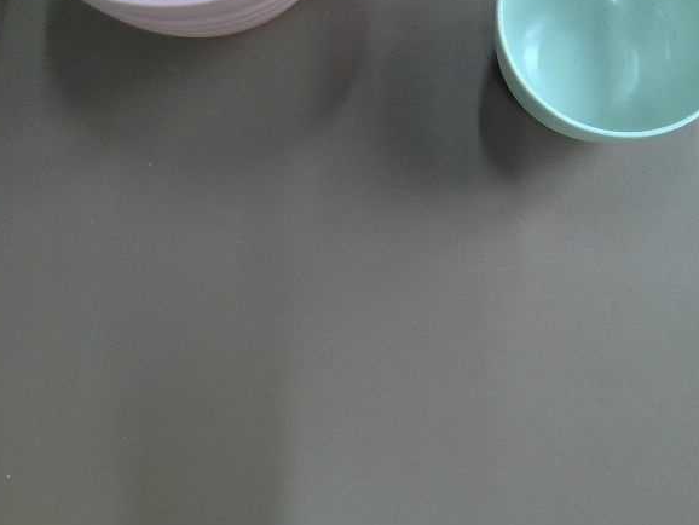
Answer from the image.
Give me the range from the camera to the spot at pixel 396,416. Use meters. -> 0.332 m.
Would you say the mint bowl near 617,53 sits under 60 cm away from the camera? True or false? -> True.
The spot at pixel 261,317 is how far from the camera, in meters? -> 0.338 m.
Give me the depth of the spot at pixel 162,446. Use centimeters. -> 33.1 cm.
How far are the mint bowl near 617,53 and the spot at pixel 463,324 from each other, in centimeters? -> 19.3 cm.
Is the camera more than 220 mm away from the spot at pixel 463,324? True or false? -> True.
